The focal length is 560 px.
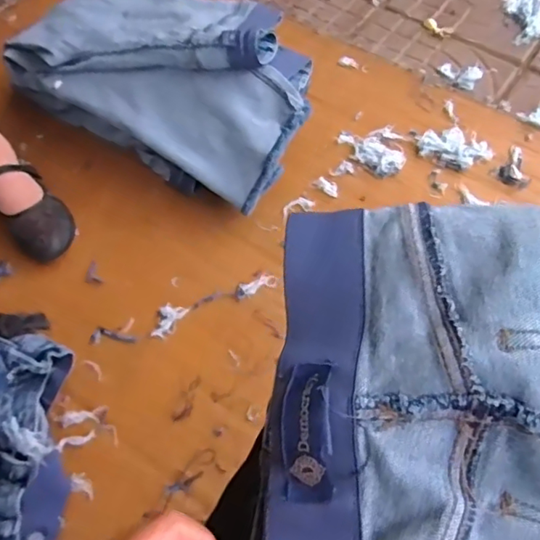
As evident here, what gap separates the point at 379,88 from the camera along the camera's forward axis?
3.289 ft

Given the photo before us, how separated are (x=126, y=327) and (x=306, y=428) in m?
0.567

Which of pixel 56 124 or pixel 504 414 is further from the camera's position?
pixel 56 124

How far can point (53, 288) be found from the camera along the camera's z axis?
81.5 centimetres

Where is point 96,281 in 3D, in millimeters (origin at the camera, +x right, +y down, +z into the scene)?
(-250, 16, 821)

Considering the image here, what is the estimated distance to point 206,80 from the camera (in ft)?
2.810

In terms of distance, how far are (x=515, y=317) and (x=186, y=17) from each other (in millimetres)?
833

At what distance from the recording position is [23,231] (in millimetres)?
848

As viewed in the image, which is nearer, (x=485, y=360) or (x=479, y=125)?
(x=485, y=360)

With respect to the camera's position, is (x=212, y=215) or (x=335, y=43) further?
(x=335, y=43)

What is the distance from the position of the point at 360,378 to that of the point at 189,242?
0.611 m

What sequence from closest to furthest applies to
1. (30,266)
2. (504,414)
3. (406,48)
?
(504,414)
(30,266)
(406,48)

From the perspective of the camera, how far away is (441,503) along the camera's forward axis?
0.774ft

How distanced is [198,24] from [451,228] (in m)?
0.734

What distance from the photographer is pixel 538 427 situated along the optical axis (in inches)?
9.33

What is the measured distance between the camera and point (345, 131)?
0.943m

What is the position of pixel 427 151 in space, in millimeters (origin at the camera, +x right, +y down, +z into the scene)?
(261, -196, 903)

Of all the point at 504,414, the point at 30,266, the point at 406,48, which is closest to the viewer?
the point at 504,414

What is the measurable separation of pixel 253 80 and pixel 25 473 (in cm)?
61.3

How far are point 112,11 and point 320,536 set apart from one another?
972mm

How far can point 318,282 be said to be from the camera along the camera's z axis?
0.976 feet

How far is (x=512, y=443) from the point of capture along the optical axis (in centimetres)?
24.9

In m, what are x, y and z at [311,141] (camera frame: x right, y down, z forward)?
(0.070, -0.218, 0.934)
